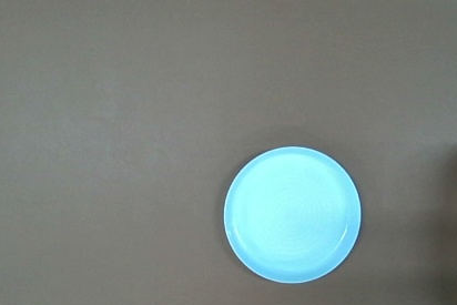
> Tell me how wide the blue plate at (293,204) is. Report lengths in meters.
Close to 0.187 metres.
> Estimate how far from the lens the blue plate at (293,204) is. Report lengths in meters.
The blue plate at (293,204) sits about 0.597 metres away.
